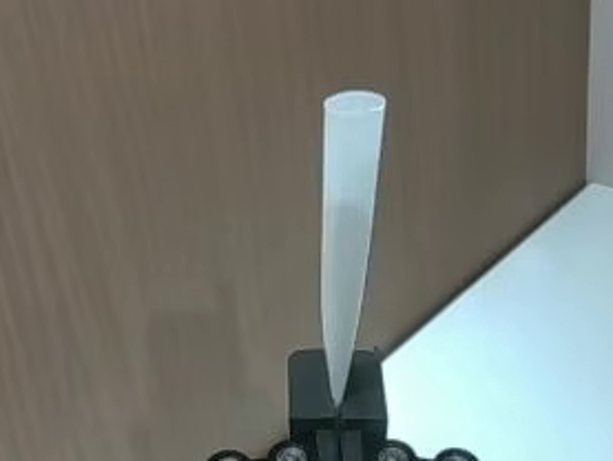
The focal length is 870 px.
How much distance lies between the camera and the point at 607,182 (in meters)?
0.837

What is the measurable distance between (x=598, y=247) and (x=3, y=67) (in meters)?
0.562

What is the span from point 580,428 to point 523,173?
25.7 cm

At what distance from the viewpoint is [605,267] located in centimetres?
73.7

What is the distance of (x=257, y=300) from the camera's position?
1.738 ft

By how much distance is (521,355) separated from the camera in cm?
64.2

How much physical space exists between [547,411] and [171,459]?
0.830ft

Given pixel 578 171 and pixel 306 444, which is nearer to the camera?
pixel 306 444

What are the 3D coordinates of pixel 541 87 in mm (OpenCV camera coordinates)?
(200, -122, 739)

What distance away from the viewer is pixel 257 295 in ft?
1.734

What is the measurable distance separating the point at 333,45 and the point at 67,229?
202mm

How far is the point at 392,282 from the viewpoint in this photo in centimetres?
64.1

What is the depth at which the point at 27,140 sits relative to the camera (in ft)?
1.252

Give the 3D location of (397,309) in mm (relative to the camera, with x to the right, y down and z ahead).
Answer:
(68, 58, 656)

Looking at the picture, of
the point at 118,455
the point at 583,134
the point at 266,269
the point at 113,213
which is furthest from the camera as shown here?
the point at 583,134

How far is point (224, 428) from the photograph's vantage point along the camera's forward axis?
0.537 metres

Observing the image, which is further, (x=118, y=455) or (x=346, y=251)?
(x=118, y=455)

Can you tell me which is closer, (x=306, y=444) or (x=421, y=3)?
(x=306, y=444)

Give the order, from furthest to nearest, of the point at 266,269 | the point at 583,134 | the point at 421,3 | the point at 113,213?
the point at 583,134 > the point at 421,3 > the point at 266,269 > the point at 113,213

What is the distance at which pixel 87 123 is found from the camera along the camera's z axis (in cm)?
40.2

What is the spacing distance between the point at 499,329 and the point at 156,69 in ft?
1.209

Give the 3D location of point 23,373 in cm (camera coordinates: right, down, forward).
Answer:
(-13.3, 6.7, 41.2)

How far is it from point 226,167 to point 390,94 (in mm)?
149
